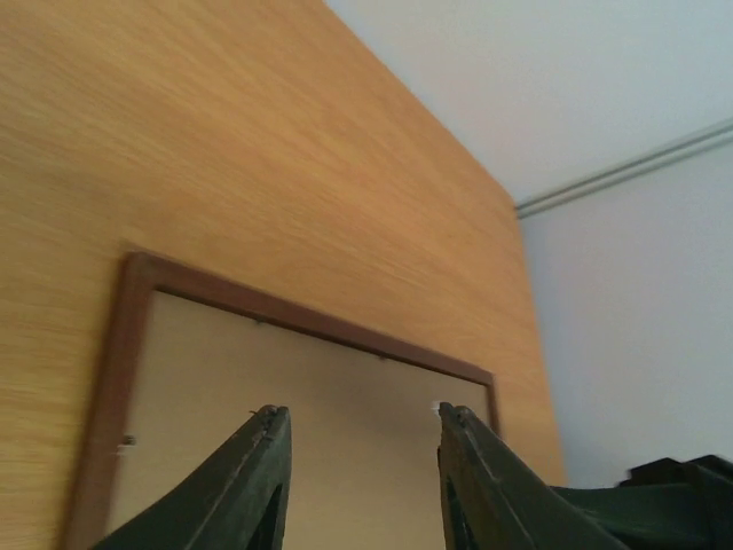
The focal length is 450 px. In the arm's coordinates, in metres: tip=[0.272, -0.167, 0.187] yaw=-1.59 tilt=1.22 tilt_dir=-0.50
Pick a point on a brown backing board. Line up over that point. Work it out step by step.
Brown backing board: at (146, 274)
Going straight down, the gripper lands at: (40, 477)
Error right in the picture: about 0.014 m
Error up in the picture: about 0.104 m
Picture right, in the arm's axes = (cos(yaw), sin(yaw)) = (cos(-1.59), sin(-1.59)) = (-0.019, -1.000)
Picture up, in the arm's axes = (-sin(yaw), cos(yaw)) = (1.000, -0.019)
Move = error right * picture right + error up * picture up = 0.014 * (-0.019, -1.000) + 0.104 * (1.000, -0.019) = (0.104, -0.016) m
New position = tip + move = (0.272, -0.167) + (0.104, -0.016) = (0.376, -0.183) m
Distance to move = sqrt(0.104^2 + (-0.016)^2) = 0.105 m
Already lined up (within 0.02 m)? 0.105 >= 0.02, so no
